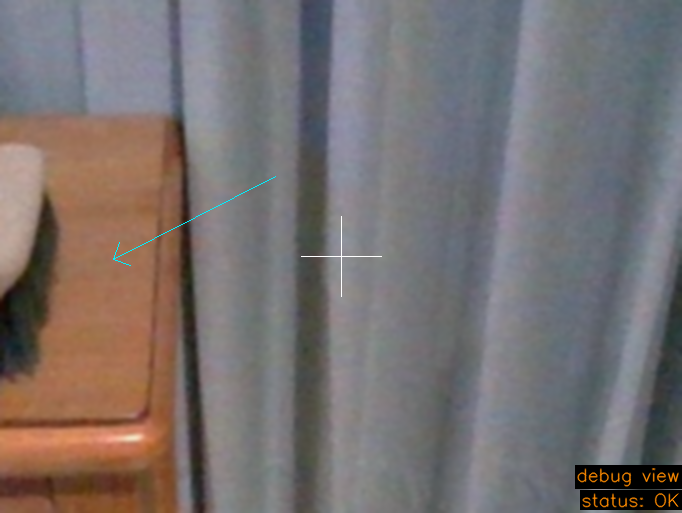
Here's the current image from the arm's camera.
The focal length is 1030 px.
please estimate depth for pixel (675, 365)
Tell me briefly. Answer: Close to 36 inches.
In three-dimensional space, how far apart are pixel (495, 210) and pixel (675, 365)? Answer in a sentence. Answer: It's about 10 inches.
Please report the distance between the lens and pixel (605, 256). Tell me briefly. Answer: Somewhere near 33 inches.
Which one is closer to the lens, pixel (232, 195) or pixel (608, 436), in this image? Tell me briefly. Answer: Closer: pixel (232, 195)
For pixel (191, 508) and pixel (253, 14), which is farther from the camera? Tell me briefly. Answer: Pixel (191, 508), I'd say.
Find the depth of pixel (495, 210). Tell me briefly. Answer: Around 31 inches.
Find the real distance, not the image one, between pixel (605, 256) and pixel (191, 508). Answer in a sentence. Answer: They're about 17 inches apart.
